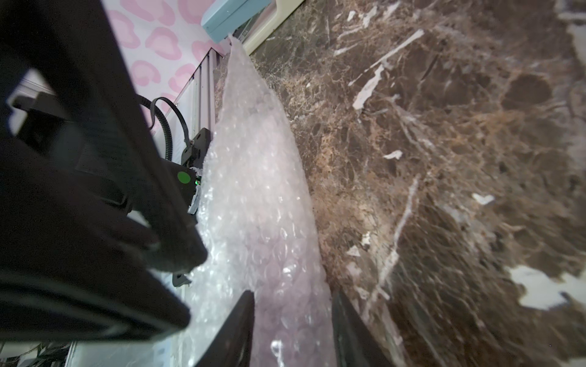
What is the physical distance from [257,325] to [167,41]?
0.509m

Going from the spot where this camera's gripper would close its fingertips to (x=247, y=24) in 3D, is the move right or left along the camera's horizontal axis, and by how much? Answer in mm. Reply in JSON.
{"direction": "left", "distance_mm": 61}

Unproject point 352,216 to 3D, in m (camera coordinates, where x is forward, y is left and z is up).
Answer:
(0.134, -0.040, -0.020)

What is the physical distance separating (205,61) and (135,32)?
0.415 feet

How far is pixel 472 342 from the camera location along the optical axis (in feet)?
0.281

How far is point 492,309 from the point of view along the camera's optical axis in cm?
8.5

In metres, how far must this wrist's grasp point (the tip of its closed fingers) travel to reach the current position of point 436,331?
0.067

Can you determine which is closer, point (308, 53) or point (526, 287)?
point (526, 287)

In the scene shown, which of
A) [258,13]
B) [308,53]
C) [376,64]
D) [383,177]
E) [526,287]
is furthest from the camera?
[258,13]

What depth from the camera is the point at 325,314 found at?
9.4 centimetres

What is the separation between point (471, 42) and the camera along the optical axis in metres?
0.118

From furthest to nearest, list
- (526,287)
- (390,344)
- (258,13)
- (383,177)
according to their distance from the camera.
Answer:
1. (258,13)
2. (383,177)
3. (390,344)
4. (526,287)

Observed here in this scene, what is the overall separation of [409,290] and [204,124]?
34.6 centimetres

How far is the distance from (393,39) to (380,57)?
1.4cm

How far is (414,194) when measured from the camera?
11.5cm

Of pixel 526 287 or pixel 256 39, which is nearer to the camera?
pixel 526 287

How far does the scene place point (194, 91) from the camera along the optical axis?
0.424 meters

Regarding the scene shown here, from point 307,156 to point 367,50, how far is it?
3.63 inches

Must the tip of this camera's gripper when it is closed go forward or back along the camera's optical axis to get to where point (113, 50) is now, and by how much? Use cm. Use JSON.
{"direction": "back", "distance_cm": 5.0}

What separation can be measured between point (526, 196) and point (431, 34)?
10.8cm

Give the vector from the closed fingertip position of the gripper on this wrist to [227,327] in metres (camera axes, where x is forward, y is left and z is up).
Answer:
(-0.024, 0.023, 0.004)

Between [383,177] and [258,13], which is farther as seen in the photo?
[258,13]

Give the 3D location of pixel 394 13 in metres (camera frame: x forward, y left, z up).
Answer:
(0.159, -0.080, 0.123)

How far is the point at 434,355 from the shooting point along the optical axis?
0.301 ft

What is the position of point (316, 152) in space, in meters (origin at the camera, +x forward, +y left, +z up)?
(0.169, -0.021, 0.024)

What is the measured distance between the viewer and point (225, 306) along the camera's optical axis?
0.101 m

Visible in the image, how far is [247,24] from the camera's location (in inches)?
11.19
